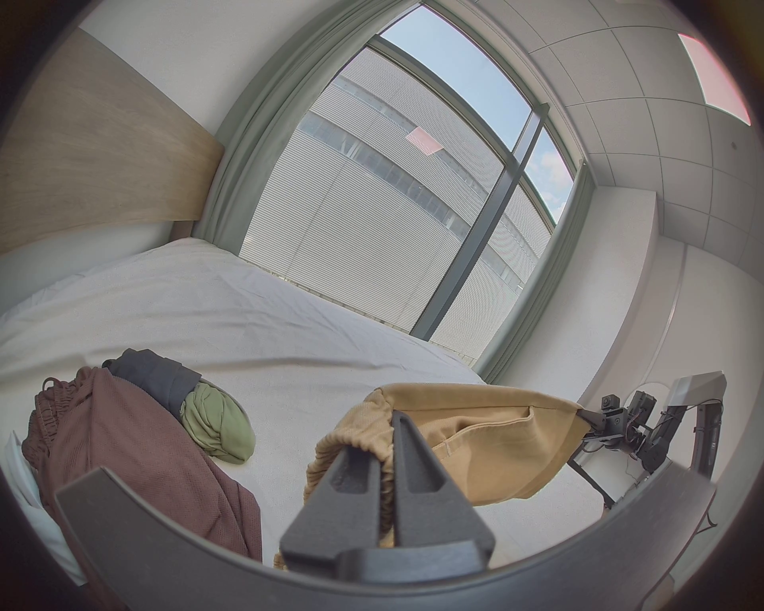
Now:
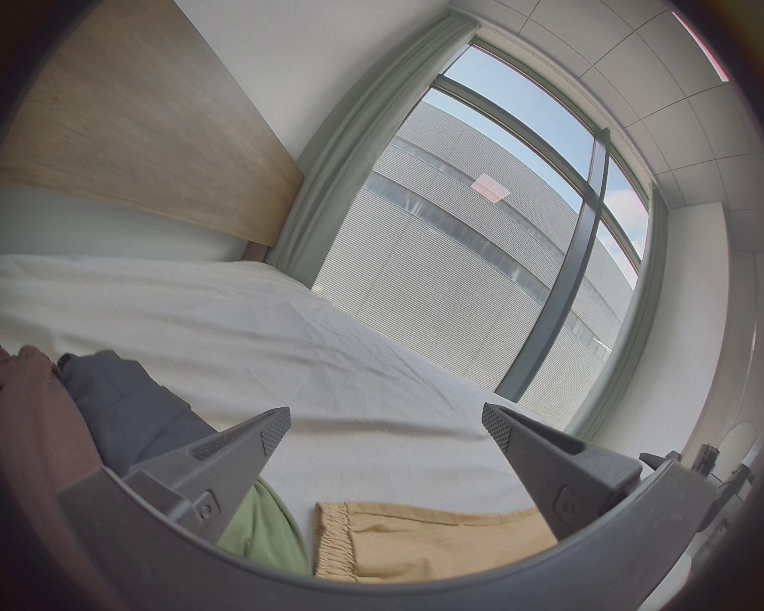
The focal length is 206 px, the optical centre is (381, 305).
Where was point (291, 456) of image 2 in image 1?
[237, 382]
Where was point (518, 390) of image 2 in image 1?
[429, 331]
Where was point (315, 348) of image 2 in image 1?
[245, 313]
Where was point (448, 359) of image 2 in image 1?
[366, 307]
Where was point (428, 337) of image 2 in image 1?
[348, 289]
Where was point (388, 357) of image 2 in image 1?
[306, 311]
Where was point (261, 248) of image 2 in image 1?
[187, 224]
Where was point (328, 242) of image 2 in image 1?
[250, 211]
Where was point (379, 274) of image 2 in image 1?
[300, 236]
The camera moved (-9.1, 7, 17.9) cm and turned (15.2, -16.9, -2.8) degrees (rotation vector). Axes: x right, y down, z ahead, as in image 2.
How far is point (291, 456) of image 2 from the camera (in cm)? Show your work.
Match in image 1: (237, 382)
Lens distortion: too large to triangulate
Depth ≈ 17.9 cm
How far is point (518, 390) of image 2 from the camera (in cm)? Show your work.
Match in image 1: (429, 331)
Lens distortion: too large to triangulate
Depth ≈ 106.5 cm
